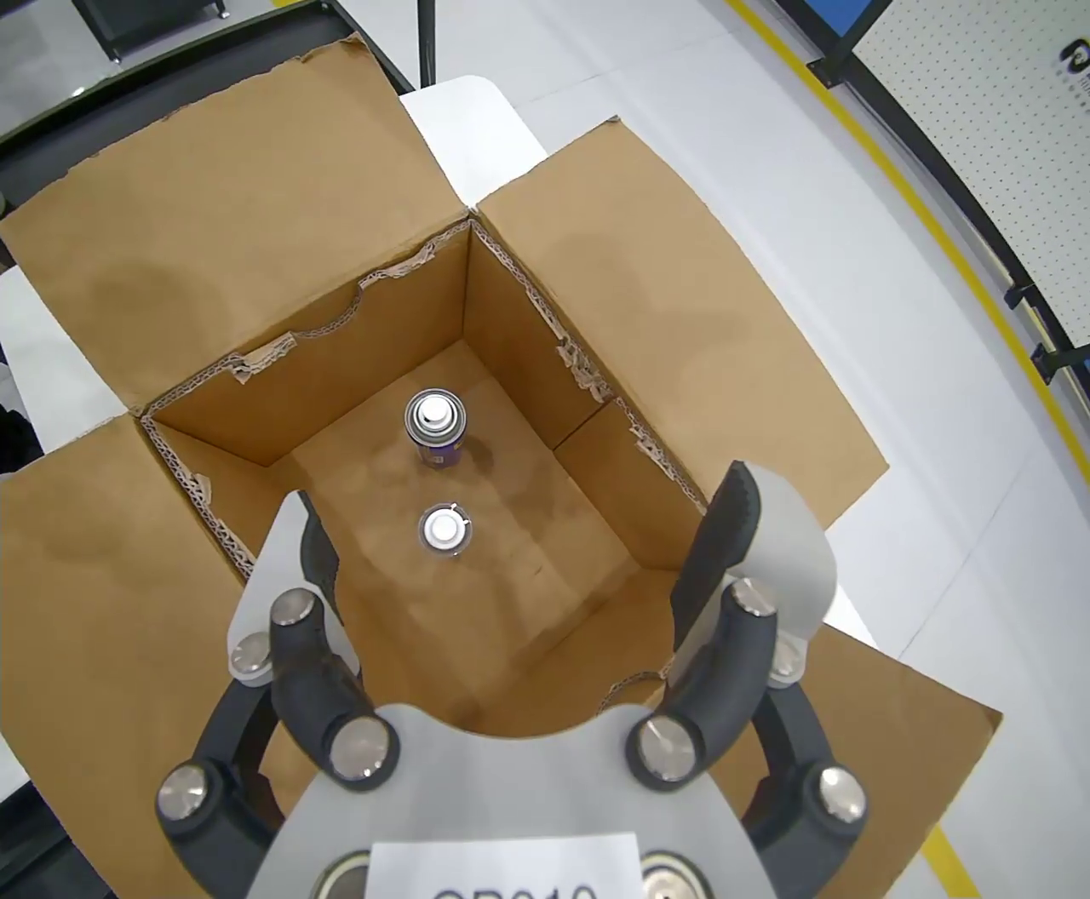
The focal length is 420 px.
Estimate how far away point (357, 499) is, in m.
0.36
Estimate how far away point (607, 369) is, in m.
0.26
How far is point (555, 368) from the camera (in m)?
0.30
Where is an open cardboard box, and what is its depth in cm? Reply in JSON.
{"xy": [725, 342], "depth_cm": 26.0}
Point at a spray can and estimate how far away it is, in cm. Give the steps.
Location: (437, 421)
Edges: (405, 428), (465, 428)
Size in the image = 465 − 405 = 60 px
Physical size ≈ 4.2 cm
Distance from the camera = focal length × physical size ÷ size in the image = 420 × 4.2 ÷ 60 = 29.4 cm
